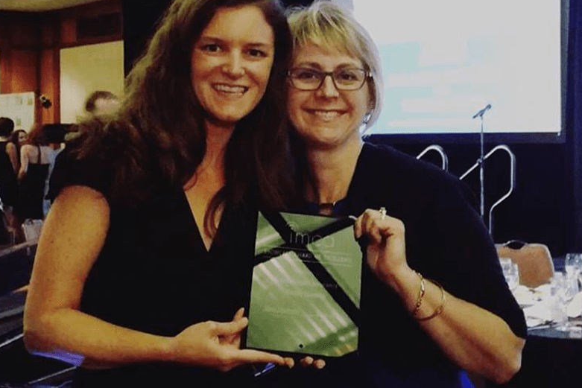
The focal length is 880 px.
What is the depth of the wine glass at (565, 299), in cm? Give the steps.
Opposite edges: (567, 275), (557, 327)
Physical span ≈ 18.7 cm
Apparent span = √((567 - 557)² + (327 - 275)²) = 53 px
Distance from the camera = focal length · physical span / apparent span = 880 · 18.7 / 53 = 310.5 cm
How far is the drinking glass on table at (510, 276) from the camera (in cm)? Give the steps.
Opposite edges: (504, 258), (514, 289)
Physical span ≈ 12.7 cm
Apparent span = √((514 - 504)² + (289 - 258)²) = 33 px
Distance from the camera = focal length · physical span / apparent span = 880 · 12.7 / 33 = 338.7 cm
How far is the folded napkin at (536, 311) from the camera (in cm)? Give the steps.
Opposite edges: (523, 310), (552, 304)
Physical span ≈ 10.2 cm
Apparent span = √((552 - 523)² + (310 - 304)²) = 30 px
Distance from the camera = focal length · physical span / apparent span = 880 · 10.2 / 30 = 299.2 cm
